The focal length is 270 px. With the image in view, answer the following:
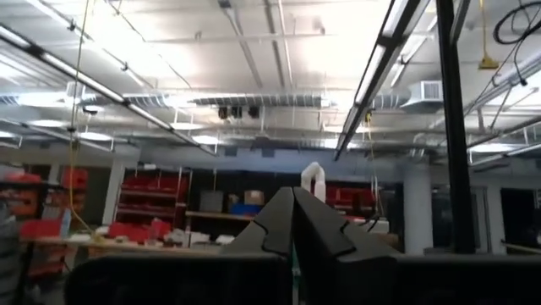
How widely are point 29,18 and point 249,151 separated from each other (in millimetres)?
3932

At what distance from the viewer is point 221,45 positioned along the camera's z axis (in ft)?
11.783

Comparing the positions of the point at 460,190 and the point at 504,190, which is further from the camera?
the point at 504,190

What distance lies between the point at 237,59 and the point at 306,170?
2.060 metres

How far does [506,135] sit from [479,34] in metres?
3.042

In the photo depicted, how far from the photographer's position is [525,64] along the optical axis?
293.8 centimetres

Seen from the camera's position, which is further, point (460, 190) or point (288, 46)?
point (288, 46)

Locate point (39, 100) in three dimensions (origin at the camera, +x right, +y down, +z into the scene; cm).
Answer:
(-417.5, -97.7, 484.7)

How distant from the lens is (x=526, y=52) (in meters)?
2.809

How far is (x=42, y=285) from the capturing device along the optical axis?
10.468 feet

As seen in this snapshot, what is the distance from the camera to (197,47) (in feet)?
12.007

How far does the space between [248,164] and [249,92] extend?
1805 millimetres

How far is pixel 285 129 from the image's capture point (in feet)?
18.357

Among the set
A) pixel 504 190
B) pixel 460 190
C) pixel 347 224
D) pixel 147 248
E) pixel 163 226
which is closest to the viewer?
pixel 347 224

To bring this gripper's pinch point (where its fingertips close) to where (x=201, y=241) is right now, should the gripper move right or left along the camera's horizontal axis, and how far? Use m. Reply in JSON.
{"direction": "left", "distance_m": 0.690}

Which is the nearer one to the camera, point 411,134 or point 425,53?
point 425,53

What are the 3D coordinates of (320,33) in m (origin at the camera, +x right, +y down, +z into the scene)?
(0.571, -1.429, 3.209)

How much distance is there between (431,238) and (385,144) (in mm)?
1998

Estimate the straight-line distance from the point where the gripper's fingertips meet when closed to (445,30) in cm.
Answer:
95.5

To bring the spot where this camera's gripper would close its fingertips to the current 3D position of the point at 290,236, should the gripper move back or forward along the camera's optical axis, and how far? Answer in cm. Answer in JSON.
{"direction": "back", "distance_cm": 4.1}

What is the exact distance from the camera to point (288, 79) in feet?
13.847

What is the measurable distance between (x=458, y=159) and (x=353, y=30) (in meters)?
2.853

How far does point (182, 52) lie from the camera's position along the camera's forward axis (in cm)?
377.9

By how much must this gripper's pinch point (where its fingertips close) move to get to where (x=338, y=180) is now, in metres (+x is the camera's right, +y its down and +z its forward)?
(1.331, 0.486, 5.431)

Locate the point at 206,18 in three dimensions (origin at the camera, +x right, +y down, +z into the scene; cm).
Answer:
(-75.6, -157.2, 313.2)

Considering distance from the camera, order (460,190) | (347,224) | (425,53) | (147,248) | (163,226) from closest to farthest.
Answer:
(347,224) < (460,190) < (147,248) < (163,226) < (425,53)

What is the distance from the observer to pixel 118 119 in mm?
5768
